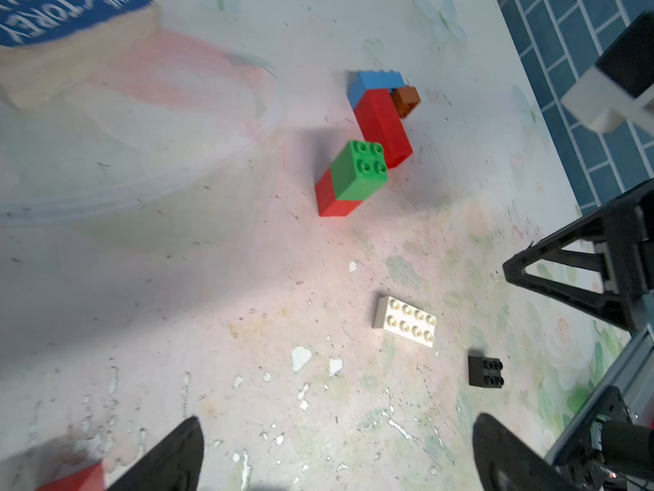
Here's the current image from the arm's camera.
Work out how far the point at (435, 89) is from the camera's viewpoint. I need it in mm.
420 millimetres
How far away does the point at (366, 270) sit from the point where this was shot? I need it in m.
0.292 metres
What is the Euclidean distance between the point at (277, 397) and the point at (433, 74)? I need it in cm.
46.1 centimetres
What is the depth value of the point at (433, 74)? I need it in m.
0.427 metres
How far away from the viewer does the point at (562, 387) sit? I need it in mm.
383 millimetres
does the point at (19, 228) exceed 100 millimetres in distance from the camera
yes
